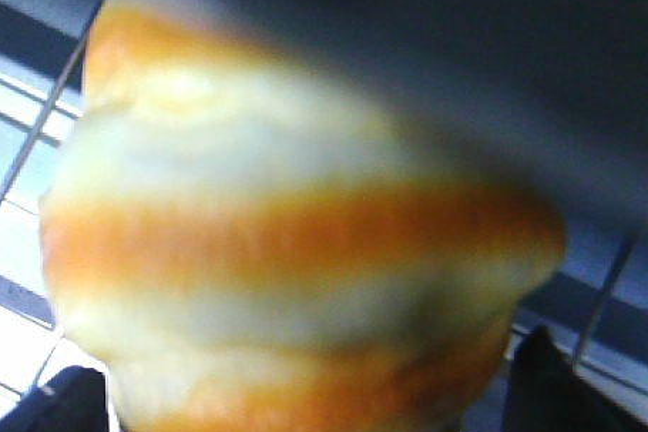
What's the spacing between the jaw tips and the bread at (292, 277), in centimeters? Approx. 4.0cm.
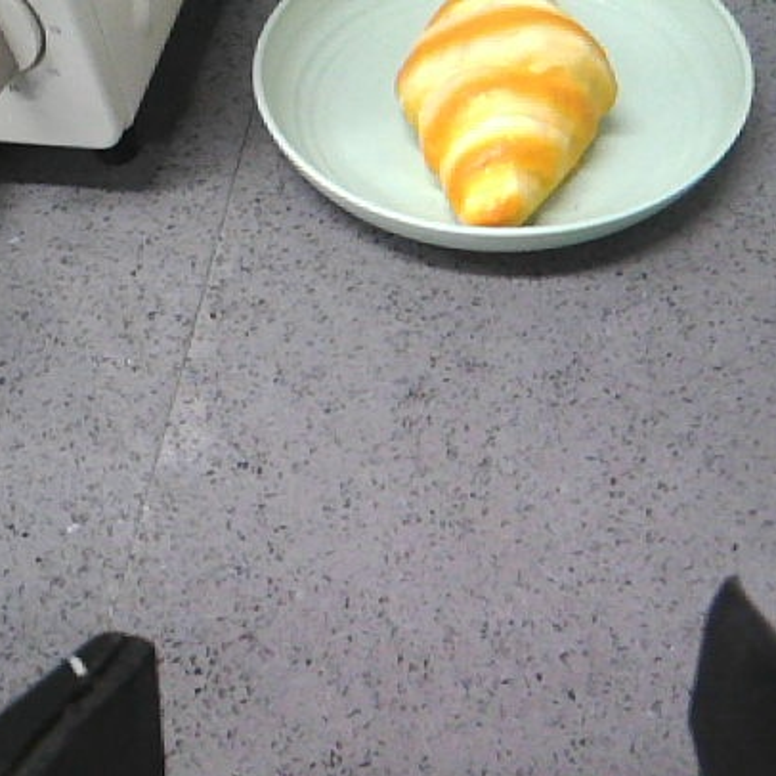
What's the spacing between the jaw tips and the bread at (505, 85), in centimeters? Approx. 27.6cm.
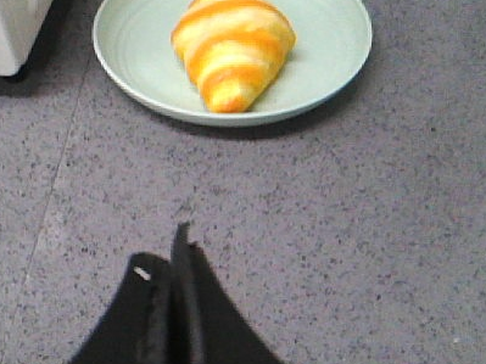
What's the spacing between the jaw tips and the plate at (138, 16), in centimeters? Approx. 36.9cm.
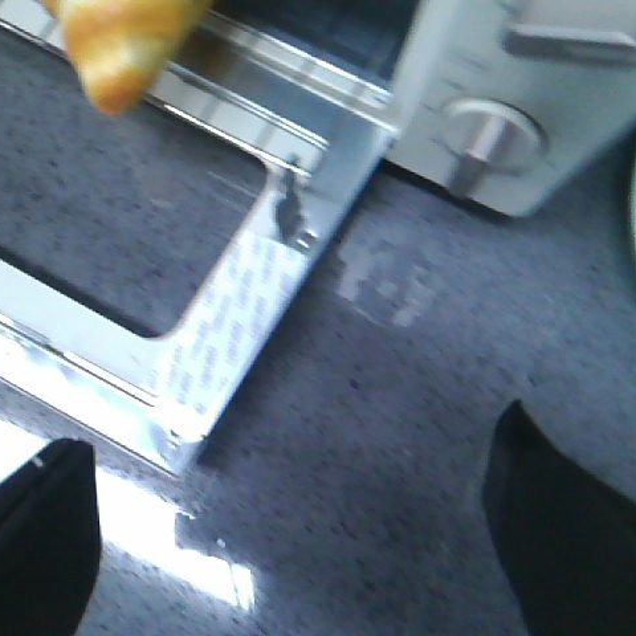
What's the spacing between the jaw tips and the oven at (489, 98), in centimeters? Approx. 14.7cm.
